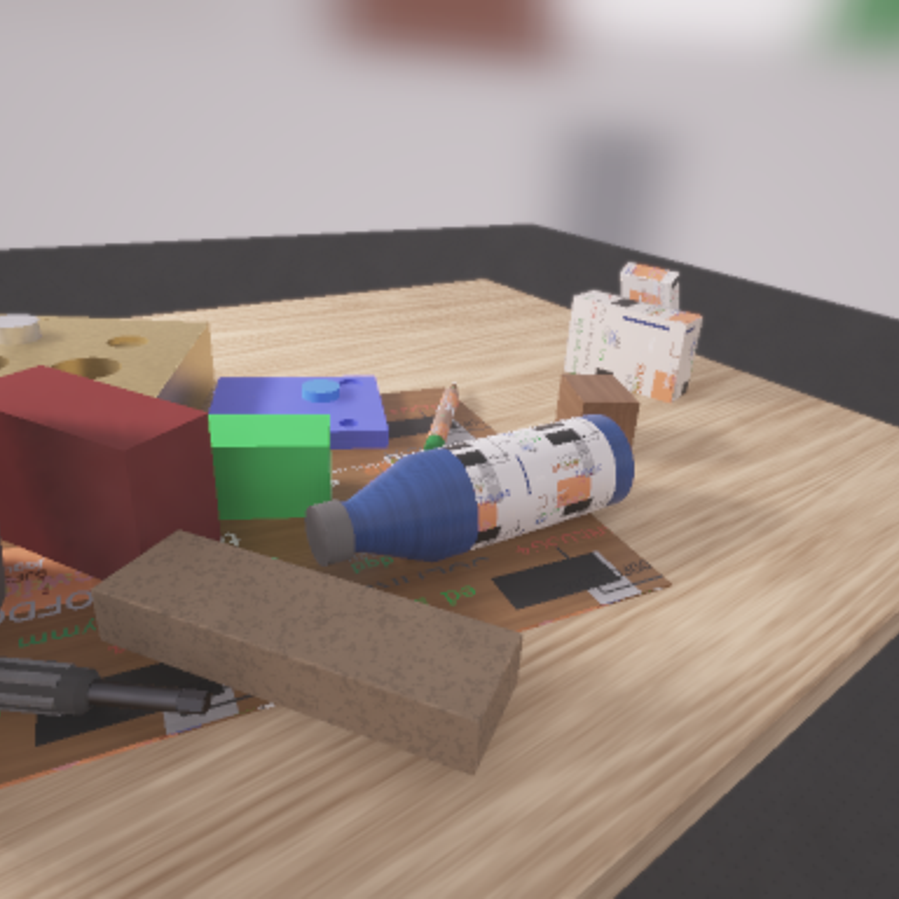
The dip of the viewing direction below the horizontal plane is 26°.
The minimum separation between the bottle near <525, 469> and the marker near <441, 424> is 6.4 cm.
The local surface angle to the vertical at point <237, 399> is 90°.
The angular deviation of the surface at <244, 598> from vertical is 90°.
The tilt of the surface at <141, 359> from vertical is 87°.
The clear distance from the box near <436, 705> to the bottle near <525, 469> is 1.4 cm.
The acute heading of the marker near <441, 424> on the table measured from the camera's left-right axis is 83°.
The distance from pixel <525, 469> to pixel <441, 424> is 14.5 cm.
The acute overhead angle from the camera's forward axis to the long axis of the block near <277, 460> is 81°.
